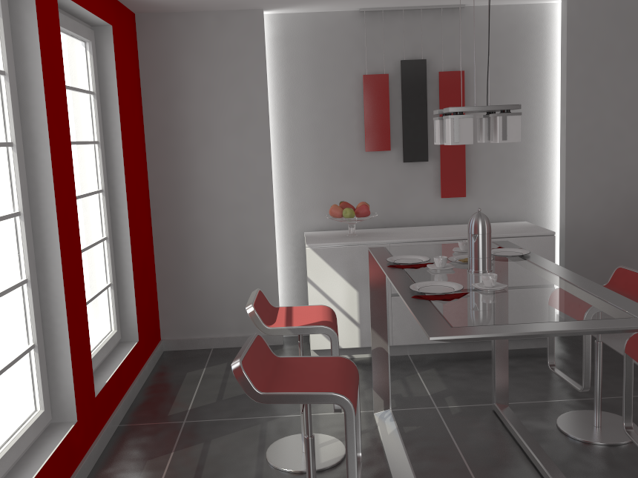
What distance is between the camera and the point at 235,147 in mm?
5036

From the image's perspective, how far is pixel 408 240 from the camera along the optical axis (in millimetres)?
4719

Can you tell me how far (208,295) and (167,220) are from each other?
0.67 meters

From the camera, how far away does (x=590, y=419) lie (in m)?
3.68

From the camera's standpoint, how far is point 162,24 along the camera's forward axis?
4879mm

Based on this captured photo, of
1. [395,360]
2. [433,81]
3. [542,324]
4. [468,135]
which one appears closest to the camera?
[542,324]

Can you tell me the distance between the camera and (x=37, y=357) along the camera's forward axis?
3.08 m

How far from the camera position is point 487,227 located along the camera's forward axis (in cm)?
292

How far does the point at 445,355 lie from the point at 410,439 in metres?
1.40

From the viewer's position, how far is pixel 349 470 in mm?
2355

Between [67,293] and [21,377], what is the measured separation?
0.45m

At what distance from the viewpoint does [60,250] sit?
10.2 feet

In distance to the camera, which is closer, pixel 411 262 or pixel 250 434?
pixel 411 262

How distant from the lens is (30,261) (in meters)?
3.03

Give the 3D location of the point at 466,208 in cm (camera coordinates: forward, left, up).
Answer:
(539, -121, 25)

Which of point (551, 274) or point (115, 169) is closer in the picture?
point (551, 274)

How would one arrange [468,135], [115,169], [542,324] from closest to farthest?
[542,324], [468,135], [115,169]

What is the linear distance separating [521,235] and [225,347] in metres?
2.43

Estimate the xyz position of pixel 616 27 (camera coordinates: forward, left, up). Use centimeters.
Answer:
(501, -227, 161)

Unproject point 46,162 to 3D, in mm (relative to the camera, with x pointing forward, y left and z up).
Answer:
(3050, 1268, 355)

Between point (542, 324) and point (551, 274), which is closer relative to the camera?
point (542, 324)

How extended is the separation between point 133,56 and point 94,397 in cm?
251

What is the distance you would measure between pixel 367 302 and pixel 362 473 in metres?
1.70
